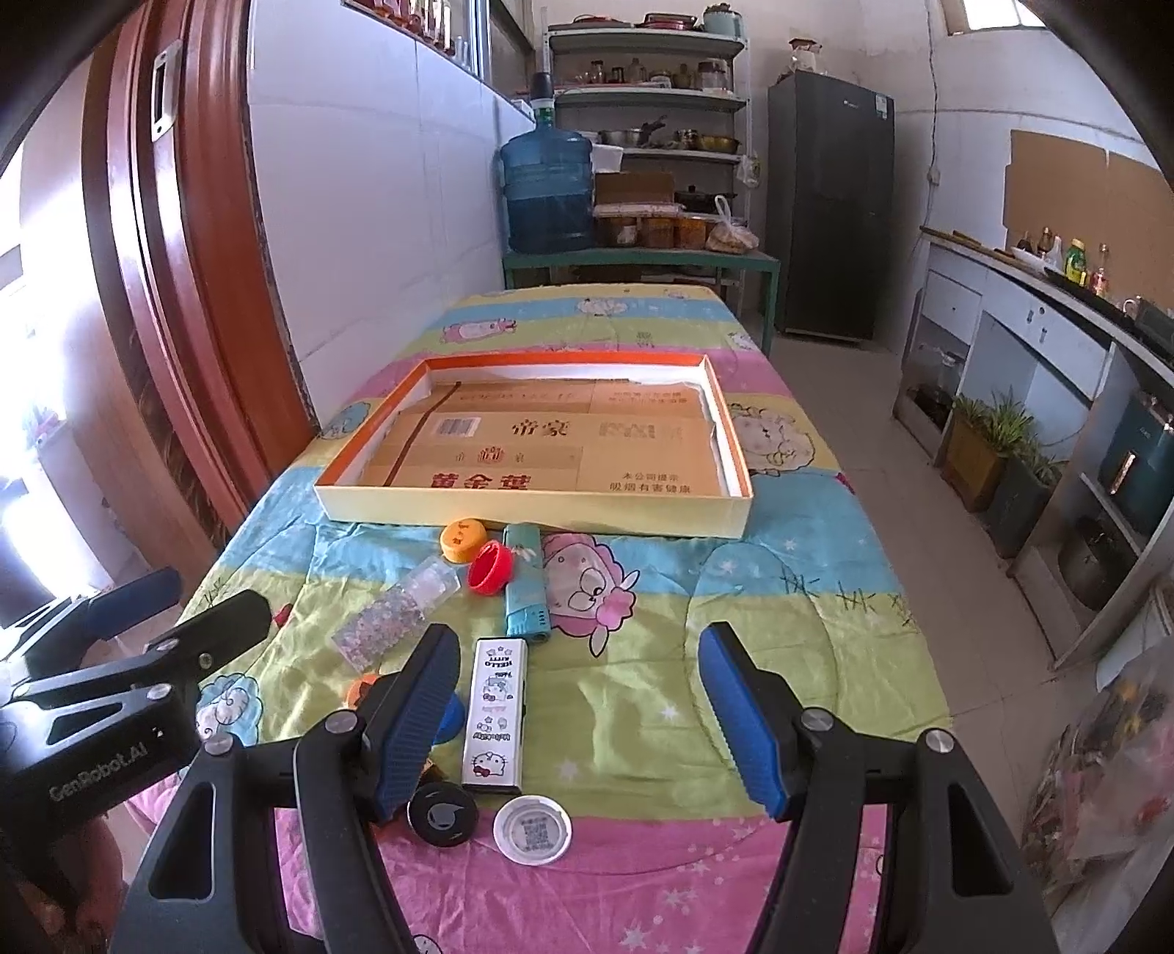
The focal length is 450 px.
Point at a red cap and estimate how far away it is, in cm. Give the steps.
Position in the image: (491, 568)
Opposite edges: (475, 592), (506, 547)
Apparent size = √((506 - 475)² + (592 - 547)²) = 55 px
True size ≈ 3.0 cm
Distance = focal length × true size / apparent size = 450 × 3.0 / 55 = 24.5 cm
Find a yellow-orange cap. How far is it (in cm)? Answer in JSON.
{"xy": [462, 538], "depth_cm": 26.8}
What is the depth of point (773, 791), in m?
0.063
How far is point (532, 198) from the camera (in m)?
1.061
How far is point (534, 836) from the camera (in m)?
0.146
